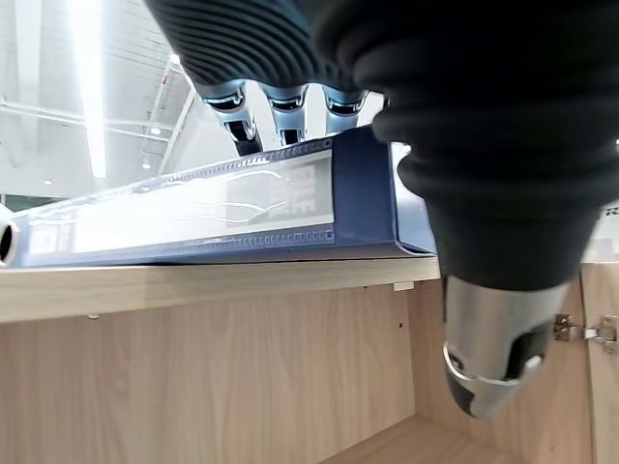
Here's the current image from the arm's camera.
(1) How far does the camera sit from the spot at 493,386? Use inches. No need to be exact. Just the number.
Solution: 3
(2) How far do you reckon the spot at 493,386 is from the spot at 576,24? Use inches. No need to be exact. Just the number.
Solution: 3
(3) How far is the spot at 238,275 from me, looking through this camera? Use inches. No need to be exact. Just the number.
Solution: 6
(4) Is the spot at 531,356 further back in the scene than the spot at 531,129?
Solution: Yes.
